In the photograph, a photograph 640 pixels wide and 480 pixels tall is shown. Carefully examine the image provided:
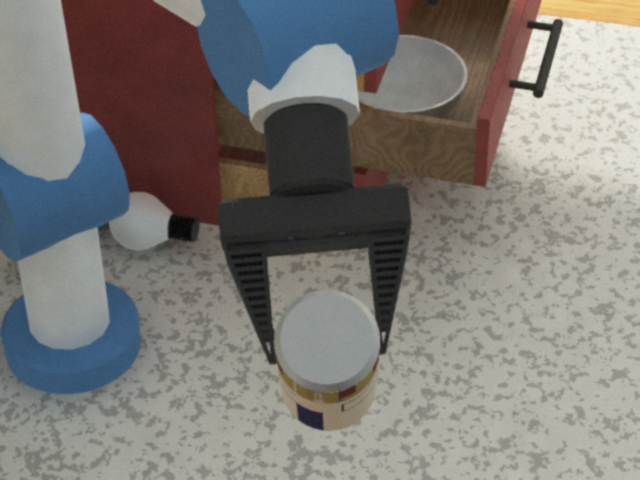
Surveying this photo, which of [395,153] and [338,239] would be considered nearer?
[338,239]

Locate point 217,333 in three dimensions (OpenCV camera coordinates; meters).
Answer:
(-0.098, 0.089, 1.648)

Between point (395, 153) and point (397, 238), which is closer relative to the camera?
point (397, 238)

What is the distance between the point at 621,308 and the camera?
5.467 ft

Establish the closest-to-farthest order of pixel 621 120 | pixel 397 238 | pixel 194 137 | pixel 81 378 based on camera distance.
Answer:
pixel 397 238
pixel 81 378
pixel 194 137
pixel 621 120

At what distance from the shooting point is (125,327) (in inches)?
63.23

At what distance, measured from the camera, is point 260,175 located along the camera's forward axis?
1.717 m

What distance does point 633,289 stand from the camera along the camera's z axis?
1686 millimetres

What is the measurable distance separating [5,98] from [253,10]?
0.336 meters

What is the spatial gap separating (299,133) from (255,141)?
21.32 inches

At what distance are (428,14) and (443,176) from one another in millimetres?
273

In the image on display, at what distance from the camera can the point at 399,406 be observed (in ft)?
5.170

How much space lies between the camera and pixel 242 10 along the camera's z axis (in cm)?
114.6

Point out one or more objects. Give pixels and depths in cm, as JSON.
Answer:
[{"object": "bulb", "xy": [151, 224], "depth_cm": 170.0}]

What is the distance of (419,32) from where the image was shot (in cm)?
183.5

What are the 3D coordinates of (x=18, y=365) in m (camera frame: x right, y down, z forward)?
(-0.277, 0.115, 1.586)

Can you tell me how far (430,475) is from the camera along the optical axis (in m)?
1.515

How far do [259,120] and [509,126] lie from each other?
738mm
